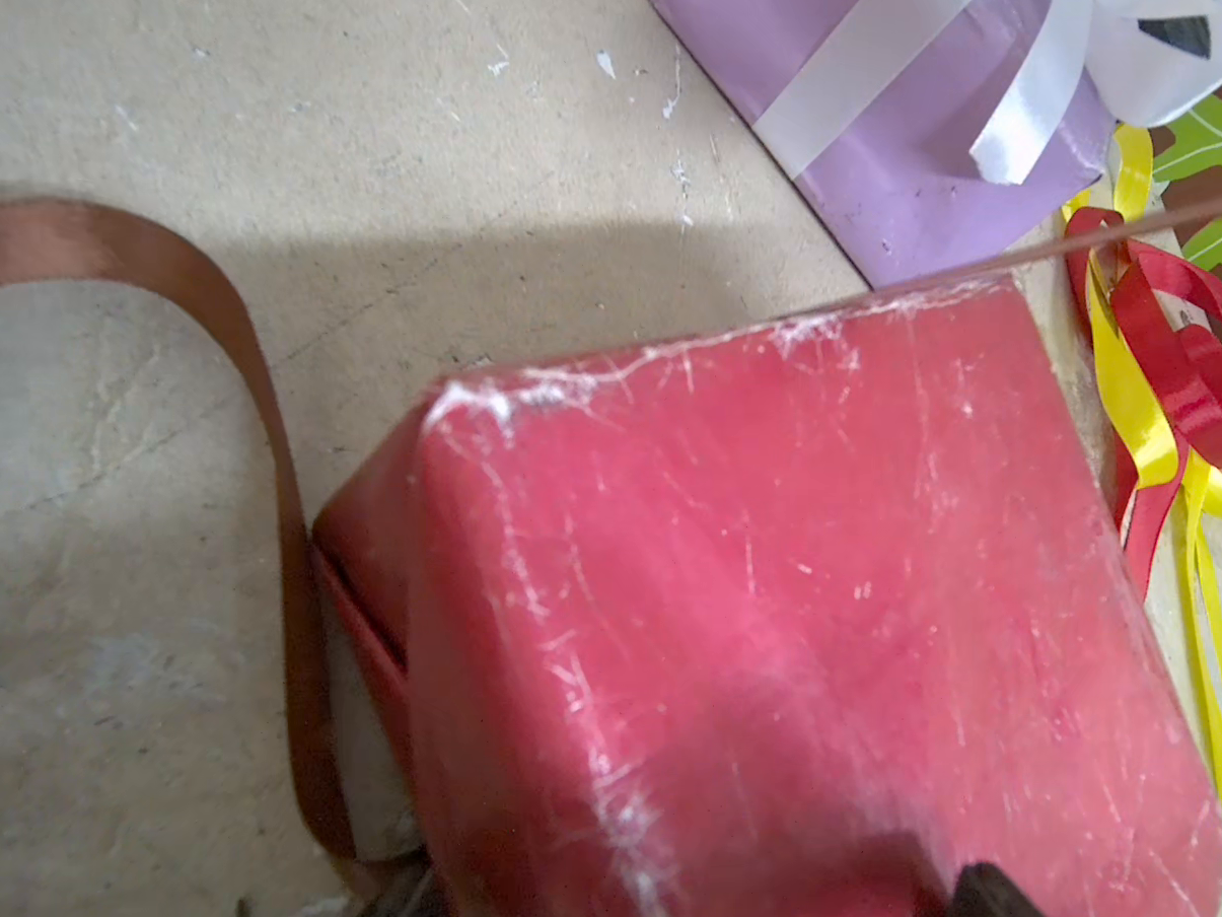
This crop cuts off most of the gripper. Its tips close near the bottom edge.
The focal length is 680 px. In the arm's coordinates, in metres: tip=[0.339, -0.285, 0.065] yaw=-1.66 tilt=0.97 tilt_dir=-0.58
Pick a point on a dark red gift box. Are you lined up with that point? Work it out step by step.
Dark red gift box: at (790, 604)
Going straight down, the gripper lands at: (705, 907)
Offset right in the picture ≈ -0.001 m
Offset up in the picture ≈ 0.036 m
Picture right, in the arm's axes = (cos(yaw), sin(yaw)) = (cos(-1.66), sin(-1.66)) = (-0.089, -0.996)
Picture up, in the arm's axes = (-sin(yaw), cos(yaw)) = (0.996, -0.089)
Move = offset right × picture right + offset up × picture up = -0.001 × (-0.089, -0.996) + 0.036 × (0.996, -0.089) = (0.036, -0.002) m
Goal = tip + move = (0.339, -0.285) + (0.036, -0.002) = (0.375, -0.287) m
Length of the move = √(0.036² + (-0.002)²) = 0.036 m
Lined up (within 0.02 m)? 0.036 ≥ 0.02, so no
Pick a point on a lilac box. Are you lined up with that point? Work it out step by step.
Lilac box: at (893, 129)
Going straight down, the gripper lands at: (705, 907)
Offset right in the picture ≈ 0.075 m
Offset up in the picture ≈ 0.189 m
Picture right, in the arm's axes = (cos(yaw), sin(yaw)) = (cos(-1.66), sin(-1.66)) = (-0.089, -0.996)
Picture up, in the arm's axes = (-sin(yaw), cos(yaw)) = (0.996, -0.089)
Move = offset right × picture right + offset up × picture up = 0.075 × (-0.089, -0.996) + 0.189 × (0.996, -0.089) = (0.182, -0.092) m
Goal = tip + move = (0.339, -0.285) + (0.182, -0.092) = (0.521, -0.377) m
Length of the move = √(0.182² + (-0.092)²) = 0.204 m
Lined up (within 0.02 m)? 0.204 ≥ 0.02, so no
